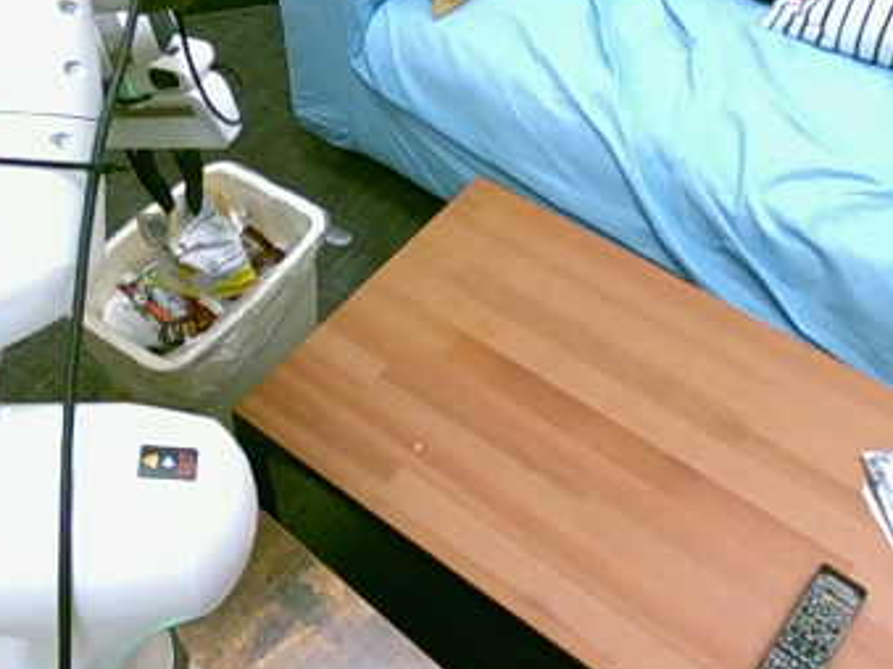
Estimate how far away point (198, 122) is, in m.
1.08
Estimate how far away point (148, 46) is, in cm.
94.5
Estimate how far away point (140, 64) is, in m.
0.96
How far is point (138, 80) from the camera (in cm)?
104.7
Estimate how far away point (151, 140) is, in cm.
112.2
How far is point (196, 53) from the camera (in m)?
1.06
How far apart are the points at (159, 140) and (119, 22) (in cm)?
21.3
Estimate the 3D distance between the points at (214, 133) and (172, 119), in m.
0.05
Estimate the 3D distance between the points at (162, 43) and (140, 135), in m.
0.20
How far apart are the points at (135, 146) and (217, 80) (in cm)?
13.9
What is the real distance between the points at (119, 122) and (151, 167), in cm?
6.5
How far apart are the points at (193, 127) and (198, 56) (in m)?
0.08
